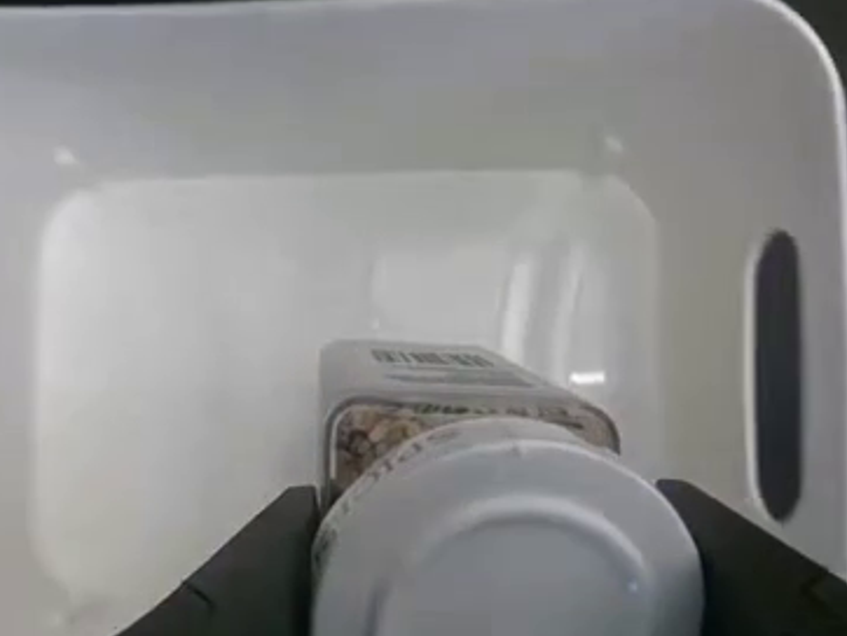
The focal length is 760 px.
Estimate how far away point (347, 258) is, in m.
0.210
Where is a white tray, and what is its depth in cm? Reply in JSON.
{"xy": [178, 192], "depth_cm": 20.8}
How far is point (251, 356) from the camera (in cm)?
21.2
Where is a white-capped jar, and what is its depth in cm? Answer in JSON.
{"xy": [506, 602], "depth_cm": 7.6}
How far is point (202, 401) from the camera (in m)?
0.212
